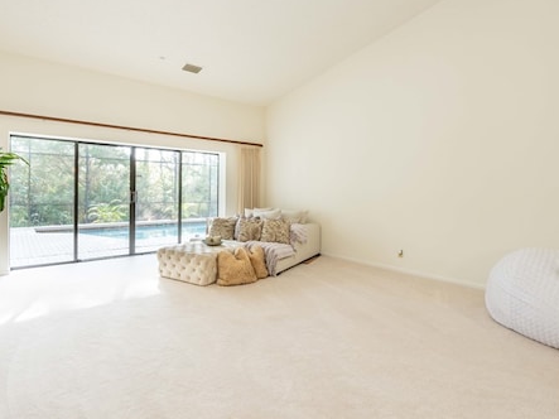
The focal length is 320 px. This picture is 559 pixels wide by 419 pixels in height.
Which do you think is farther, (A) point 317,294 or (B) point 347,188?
(B) point 347,188

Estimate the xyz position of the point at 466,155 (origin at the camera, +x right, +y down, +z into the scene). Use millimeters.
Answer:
(2340, -693, 4135)

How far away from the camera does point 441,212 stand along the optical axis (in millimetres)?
4403

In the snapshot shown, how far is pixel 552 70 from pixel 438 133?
1246 millimetres

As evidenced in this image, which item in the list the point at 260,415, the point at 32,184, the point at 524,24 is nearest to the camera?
the point at 260,415

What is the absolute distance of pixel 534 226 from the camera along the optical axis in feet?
12.2

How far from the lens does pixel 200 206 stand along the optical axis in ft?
20.9

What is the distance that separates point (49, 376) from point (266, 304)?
1.92 m

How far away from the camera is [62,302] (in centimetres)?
324

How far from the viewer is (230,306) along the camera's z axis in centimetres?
331

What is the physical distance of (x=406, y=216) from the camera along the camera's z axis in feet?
15.5

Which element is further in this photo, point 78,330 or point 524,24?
point 524,24

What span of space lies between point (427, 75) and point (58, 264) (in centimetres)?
602

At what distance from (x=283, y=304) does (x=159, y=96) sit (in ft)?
13.9

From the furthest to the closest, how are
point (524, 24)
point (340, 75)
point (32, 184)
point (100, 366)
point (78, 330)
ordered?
point (340, 75)
point (32, 184)
point (524, 24)
point (78, 330)
point (100, 366)

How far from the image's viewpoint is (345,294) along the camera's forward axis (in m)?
3.80

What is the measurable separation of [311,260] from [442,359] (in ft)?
10.3

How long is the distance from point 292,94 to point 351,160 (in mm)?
2103

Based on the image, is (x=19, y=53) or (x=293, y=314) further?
(x=19, y=53)

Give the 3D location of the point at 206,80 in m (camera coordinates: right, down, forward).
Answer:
(-1.32, -2.30, 5.42)

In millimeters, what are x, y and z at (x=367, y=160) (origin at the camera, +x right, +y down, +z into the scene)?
(1394, -797, 5160)

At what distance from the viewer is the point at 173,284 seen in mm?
3960

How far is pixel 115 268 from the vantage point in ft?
15.1
